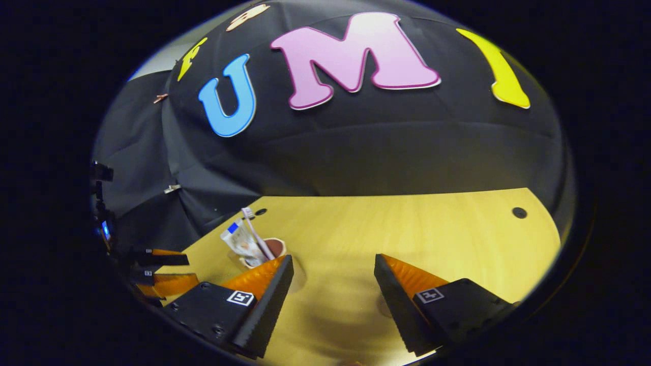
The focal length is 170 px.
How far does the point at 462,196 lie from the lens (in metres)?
0.324

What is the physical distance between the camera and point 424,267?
0.203m

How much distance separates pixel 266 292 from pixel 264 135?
48.5 centimetres

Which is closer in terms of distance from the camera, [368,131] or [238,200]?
[368,131]

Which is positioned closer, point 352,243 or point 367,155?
point 352,243

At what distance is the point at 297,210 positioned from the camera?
501 mm

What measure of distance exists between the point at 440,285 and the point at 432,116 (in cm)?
35.3

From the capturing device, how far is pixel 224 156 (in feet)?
1.943

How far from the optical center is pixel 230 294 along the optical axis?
6.3 cm

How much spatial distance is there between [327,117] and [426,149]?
253 millimetres

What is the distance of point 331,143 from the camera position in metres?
0.407

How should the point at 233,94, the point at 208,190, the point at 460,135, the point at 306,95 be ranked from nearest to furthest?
the point at 460,135 → the point at 306,95 → the point at 233,94 → the point at 208,190

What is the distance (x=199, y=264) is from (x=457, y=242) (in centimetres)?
62.3

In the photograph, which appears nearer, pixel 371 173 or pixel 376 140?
pixel 376 140

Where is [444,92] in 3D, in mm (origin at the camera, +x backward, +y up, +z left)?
(-219, 228, -251)

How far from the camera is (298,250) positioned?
1.081 feet

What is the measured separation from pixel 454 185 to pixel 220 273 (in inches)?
25.14

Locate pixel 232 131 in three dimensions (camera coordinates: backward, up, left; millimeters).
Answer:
(-478, 225, 331)

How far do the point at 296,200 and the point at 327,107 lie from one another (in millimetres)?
366

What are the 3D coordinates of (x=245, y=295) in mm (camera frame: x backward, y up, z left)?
(-67, -71, 47)

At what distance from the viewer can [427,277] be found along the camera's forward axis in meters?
0.084

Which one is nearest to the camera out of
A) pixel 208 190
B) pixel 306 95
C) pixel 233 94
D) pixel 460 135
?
pixel 460 135

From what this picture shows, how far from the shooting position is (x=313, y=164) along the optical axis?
0.472 metres
